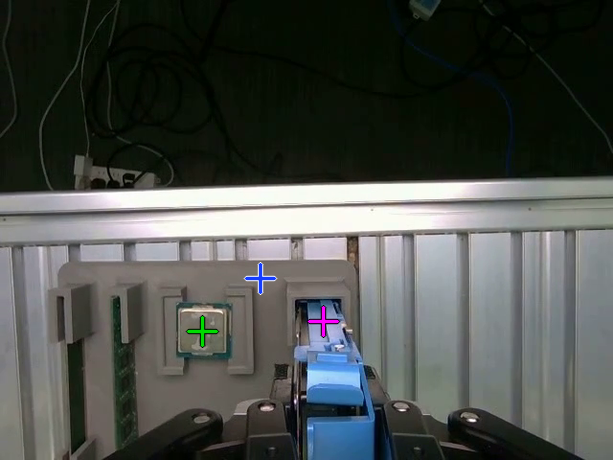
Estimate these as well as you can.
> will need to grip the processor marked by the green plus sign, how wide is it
The true width of the processor marked by the green plus sign is 1.4 in.
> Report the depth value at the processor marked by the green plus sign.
Seen from the camera, the processor marked by the green plus sign lies at a depth of 9.9 in.
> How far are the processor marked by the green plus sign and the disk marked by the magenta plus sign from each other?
distance from the processor marked by the green plus sign to the disk marked by the magenta plus sign is roughly 3.9 in
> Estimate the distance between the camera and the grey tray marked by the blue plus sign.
From the look of it, the grey tray marked by the blue plus sign is 10.3 in from the camera.
